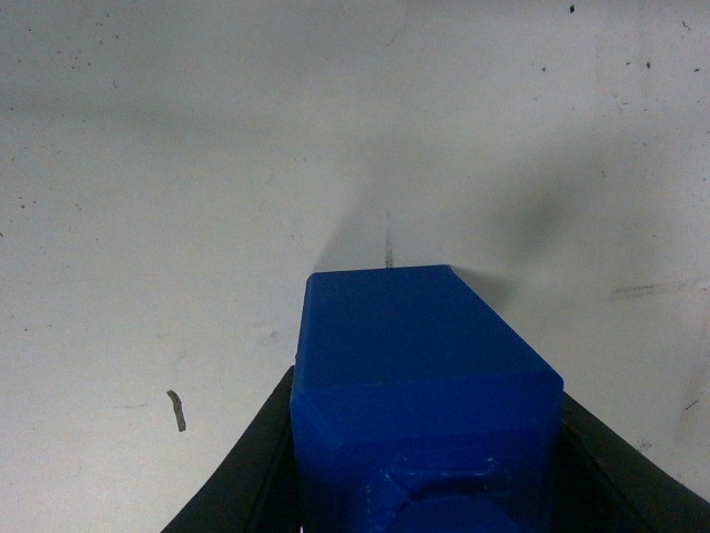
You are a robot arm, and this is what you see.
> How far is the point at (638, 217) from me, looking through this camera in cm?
approx. 14.1 centimetres
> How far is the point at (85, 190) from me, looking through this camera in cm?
approx. 12.0 centimetres
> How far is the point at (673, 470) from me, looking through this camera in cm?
approx. 17.0 centimetres
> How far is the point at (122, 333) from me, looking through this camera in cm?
approx. 13.1 centimetres
